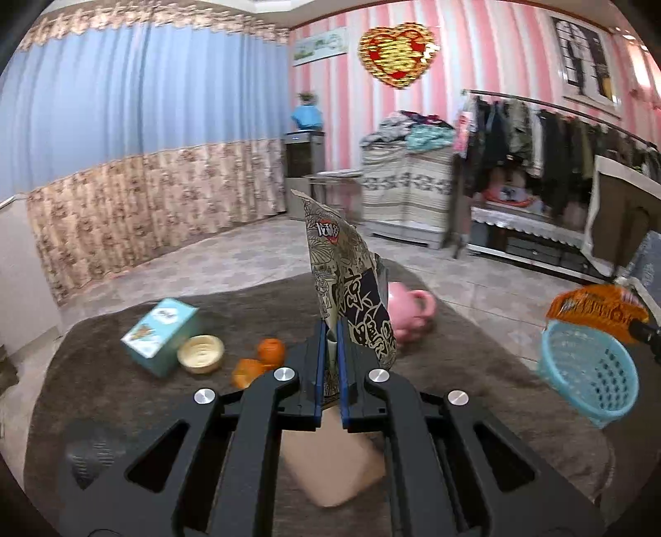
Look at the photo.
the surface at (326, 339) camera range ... 4 in
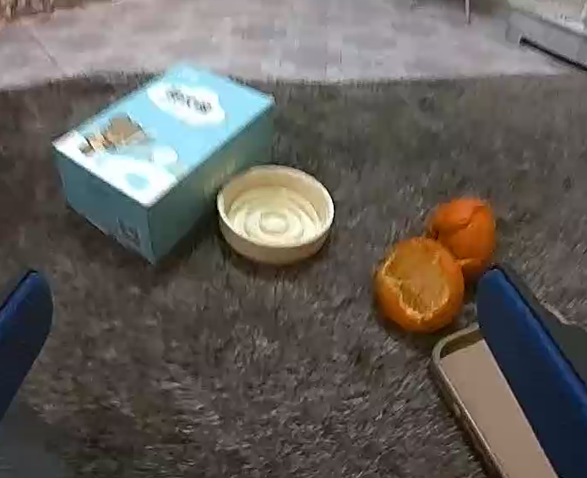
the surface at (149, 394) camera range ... 8 in
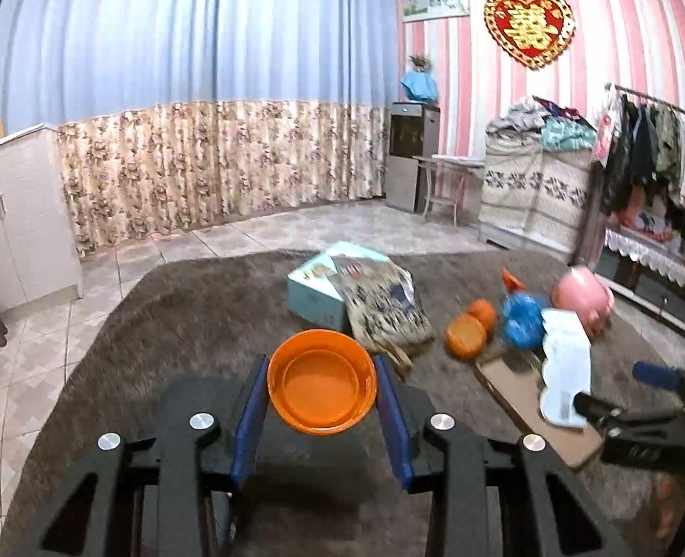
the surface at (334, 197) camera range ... 113 in
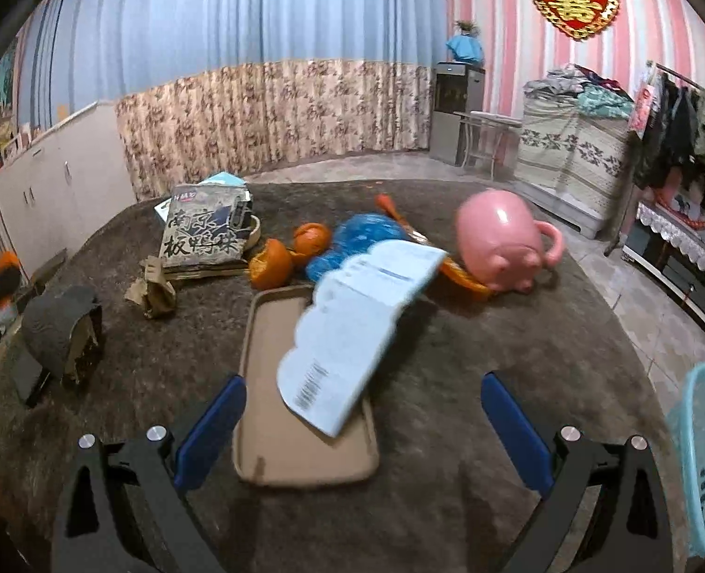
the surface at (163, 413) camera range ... 6 in
